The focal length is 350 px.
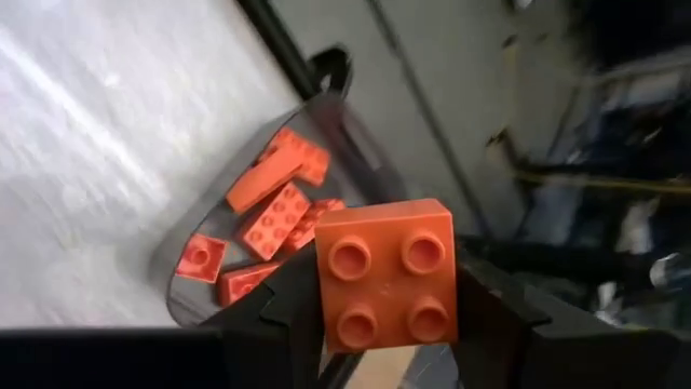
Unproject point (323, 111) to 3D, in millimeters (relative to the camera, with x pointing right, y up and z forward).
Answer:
(-20, 72, 311)

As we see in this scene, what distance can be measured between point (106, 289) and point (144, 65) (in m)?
0.164

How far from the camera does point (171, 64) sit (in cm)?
27.2

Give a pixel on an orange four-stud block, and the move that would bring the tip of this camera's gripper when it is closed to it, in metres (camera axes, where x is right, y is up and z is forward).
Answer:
(385, 275), offset (-0.001, 0.000, -0.027)

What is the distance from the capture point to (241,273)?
0.936 ft

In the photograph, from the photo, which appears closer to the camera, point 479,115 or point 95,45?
point 95,45

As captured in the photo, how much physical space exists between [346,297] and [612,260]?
154.9 centimetres

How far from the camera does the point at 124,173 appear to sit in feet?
0.821

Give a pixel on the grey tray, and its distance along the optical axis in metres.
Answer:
(172, 283), 0.269 metres

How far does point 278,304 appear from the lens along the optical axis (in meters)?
0.065

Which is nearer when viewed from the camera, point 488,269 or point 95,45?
point 488,269

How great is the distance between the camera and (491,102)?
2347 millimetres

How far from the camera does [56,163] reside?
0.225m

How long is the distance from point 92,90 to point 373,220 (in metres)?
0.251

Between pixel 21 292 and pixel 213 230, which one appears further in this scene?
pixel 213 230

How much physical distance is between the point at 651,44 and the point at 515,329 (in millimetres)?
4722

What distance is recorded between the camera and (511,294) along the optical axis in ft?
0.228

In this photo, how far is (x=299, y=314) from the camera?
6.7cm

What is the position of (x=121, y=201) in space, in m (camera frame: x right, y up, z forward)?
(-0.160, -0.006, 0.249)
